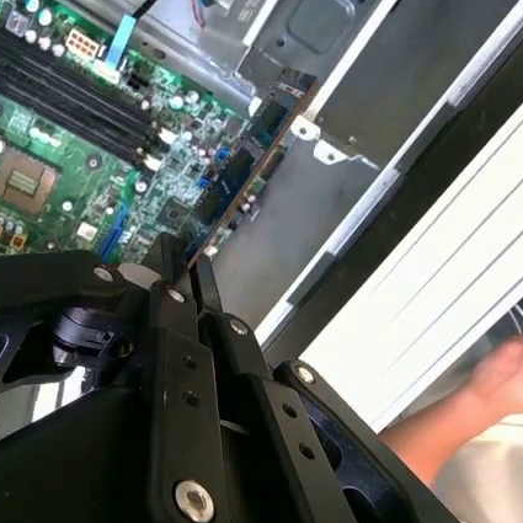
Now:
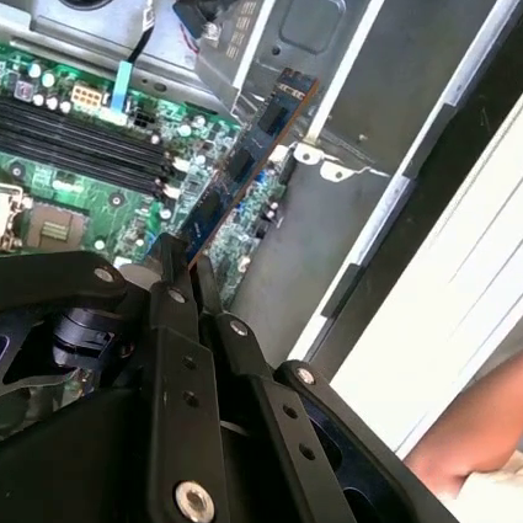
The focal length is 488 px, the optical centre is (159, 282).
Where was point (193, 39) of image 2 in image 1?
[202, 9]
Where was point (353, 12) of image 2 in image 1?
[359, 19]
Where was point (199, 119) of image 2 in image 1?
[193, 95]
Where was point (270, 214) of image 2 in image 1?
[245, 207]
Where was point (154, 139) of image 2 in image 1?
[144, 105]
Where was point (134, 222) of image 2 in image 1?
[107, 189]
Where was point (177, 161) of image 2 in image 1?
[163, 132]
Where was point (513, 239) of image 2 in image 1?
[466, 278]
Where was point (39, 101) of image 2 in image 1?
[32, 38]
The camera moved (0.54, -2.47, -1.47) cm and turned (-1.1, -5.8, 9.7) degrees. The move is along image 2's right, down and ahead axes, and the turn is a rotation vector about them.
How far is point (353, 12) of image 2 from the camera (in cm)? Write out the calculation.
Match in image 1: (359, 19)
Lens distortion: small
With the camera's turn undone = (359, 19) rotated by (1.1, 5.8, -9.7) degrees = (370, -41)
Shift in y = -41 − 12 = -53 px
Pixels from centre = -41 − 282 = -323 px
Depth = (focal length × move down − pixels from centre × move ahead) / shift = (488 × (-2.47) − (-323) × (-1.47)) / (-53) = (-1205.36 − 474.81) / (-53) = -1680.17 / (-53) = 31.7 cm
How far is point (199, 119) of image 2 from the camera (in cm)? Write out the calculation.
Match in image 1: (193, 95)
Lens distortion: small
With the camera's turn undone = (193, 95) rotated by (1.1, 5.8, -9.7) degrees = (210, 75)
Shift in y = 75 − 119 = -44 px
Pixels from centre = 75 − 282 = -207 px
Depth = (focal length × move down − pixels from centre × move ahead) / shift = (488 × (-2.47) − (-207) × (-1.47)) / (-44) = (-1205.36 − 304.29) / (-44) = -1509.65 / (-44) = 34.3 cm
